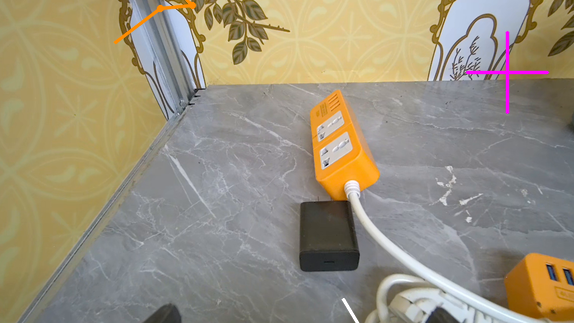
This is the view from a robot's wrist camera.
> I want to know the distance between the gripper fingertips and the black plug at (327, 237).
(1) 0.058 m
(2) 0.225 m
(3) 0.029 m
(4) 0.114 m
(4) 0.114 m
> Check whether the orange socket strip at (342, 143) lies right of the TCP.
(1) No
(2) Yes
(2) Yes
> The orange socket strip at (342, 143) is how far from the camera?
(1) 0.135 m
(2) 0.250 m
(2) 0.250 m
